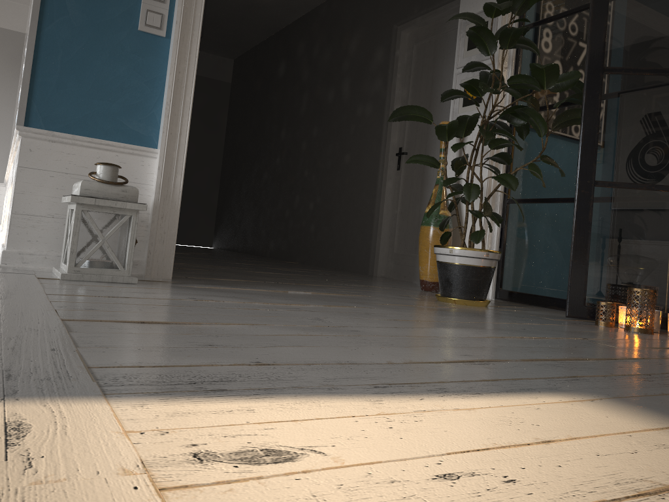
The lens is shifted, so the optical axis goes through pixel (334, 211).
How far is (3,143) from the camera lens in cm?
760

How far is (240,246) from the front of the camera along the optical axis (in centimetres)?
799

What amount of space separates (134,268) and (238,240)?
544cm

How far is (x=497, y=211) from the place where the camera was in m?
3.75

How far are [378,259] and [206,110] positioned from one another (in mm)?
4914

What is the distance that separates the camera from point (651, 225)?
269 cm

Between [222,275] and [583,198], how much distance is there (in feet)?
6.43

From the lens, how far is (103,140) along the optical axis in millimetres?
2560

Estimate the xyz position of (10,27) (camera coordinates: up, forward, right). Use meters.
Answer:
(2.43, 7.64, -4.28)

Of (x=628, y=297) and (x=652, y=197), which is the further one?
(x=652, y=197)

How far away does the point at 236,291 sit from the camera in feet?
8.02

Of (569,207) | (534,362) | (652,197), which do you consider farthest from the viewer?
(569,207)

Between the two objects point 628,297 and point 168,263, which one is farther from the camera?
point 168,263

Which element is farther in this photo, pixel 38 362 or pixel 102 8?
pixel 102 8

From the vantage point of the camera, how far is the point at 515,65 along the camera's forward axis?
12.5 ft

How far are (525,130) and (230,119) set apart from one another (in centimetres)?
638

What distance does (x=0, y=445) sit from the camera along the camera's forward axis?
584mm

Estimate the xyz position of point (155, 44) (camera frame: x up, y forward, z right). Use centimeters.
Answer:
(78, 270, -84)

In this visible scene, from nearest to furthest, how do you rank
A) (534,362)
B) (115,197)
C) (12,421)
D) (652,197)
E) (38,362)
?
1. (12,421)
2. (38,362)
3. (534,362)
4. (115,197)
5. (652,197)

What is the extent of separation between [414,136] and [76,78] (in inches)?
123

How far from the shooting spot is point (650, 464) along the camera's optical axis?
741mm

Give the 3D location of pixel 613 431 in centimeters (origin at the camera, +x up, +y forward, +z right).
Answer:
(-33, 88, 42)

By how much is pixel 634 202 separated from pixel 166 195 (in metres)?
2.20
